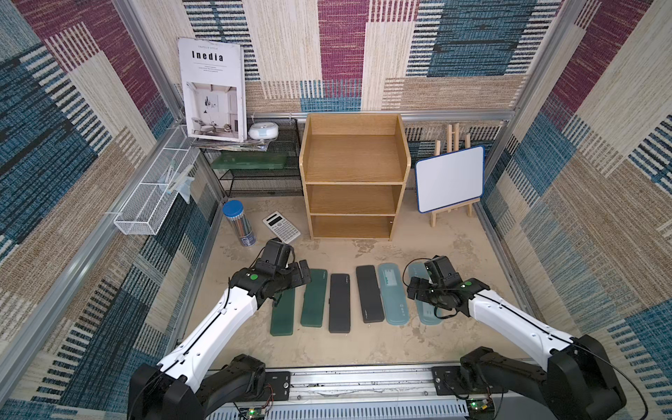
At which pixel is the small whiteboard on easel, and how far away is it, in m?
(443, 181), 1.005 m
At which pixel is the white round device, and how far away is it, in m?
(259, 130), 0.891 m
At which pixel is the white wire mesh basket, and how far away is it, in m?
(144, 210), 0.720 m
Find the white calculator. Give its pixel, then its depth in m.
(275, 221), 1.122 m
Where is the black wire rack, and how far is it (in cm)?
(237, 183), 120.9 cm
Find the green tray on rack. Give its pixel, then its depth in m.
(225, 160), 1.009 m
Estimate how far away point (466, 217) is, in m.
1.138
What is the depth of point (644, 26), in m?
0.567
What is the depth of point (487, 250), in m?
1.043
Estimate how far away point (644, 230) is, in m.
0.576
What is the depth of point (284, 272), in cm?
67.2
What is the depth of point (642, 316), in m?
0.589
